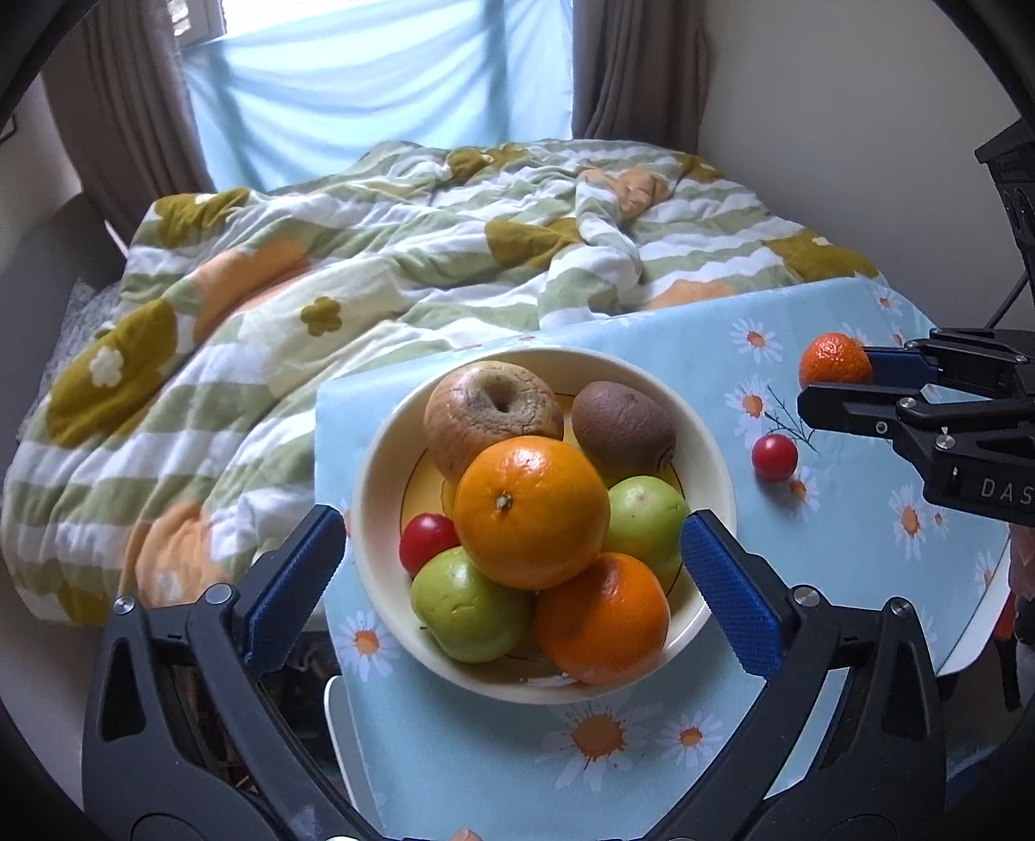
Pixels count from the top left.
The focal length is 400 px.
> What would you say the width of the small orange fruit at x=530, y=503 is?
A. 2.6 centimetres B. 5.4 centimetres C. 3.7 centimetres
B
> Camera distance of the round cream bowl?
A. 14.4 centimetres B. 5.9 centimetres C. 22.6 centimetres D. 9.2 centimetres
A
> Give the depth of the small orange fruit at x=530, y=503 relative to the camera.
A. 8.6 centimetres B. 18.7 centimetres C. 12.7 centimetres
C
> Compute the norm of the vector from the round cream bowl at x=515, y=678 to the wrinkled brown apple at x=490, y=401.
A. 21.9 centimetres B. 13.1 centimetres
B
